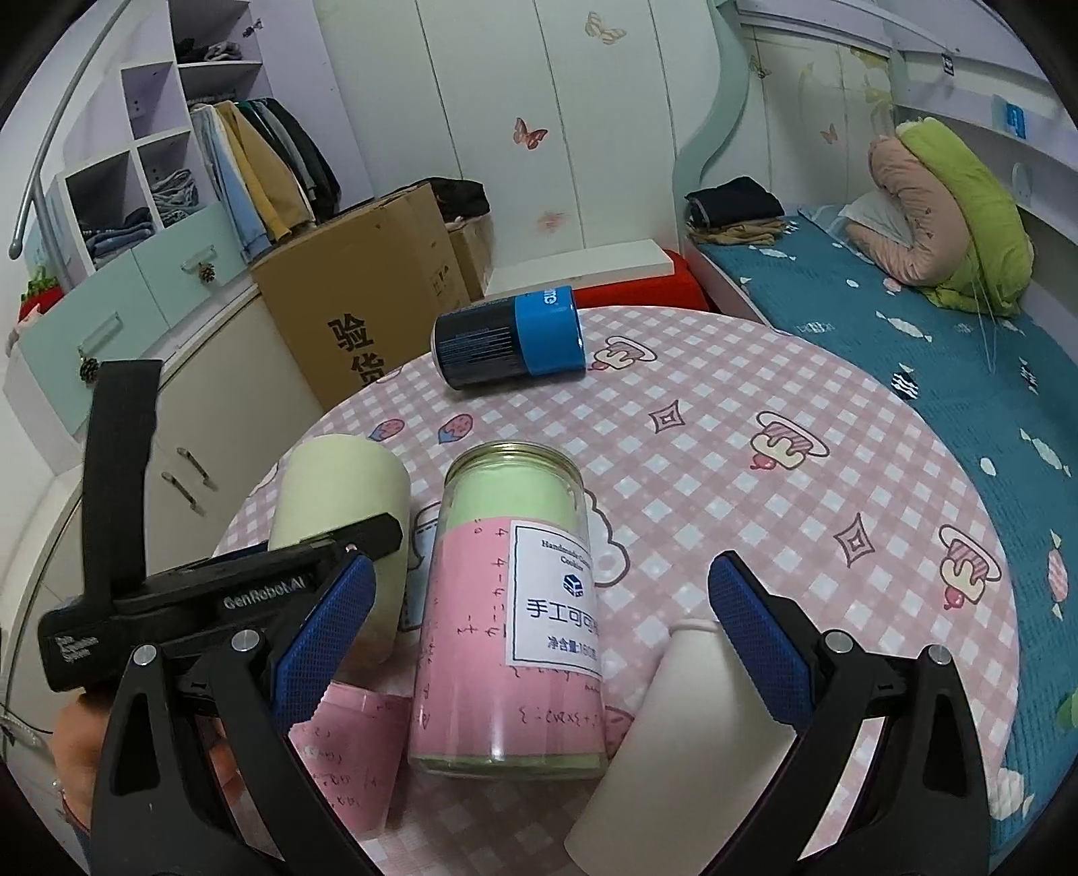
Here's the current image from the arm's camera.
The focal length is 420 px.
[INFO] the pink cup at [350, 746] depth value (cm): 10.8
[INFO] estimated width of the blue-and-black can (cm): 6.0
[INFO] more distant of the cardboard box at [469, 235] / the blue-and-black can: cardboard box
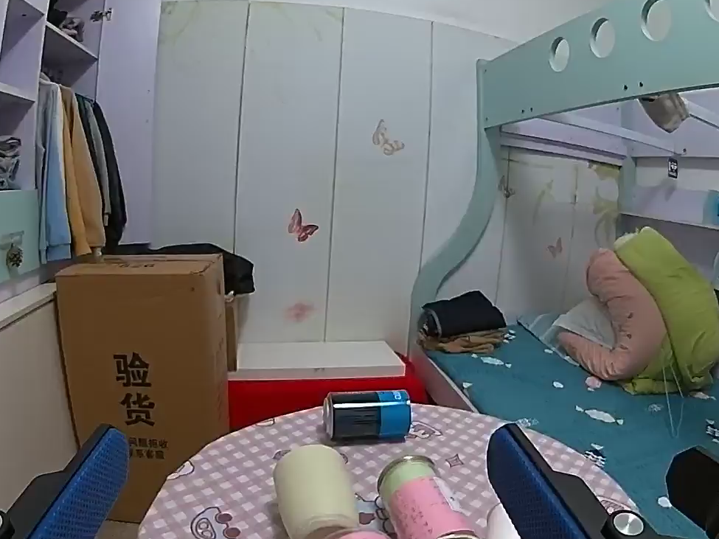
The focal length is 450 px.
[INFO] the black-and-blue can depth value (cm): 57.8
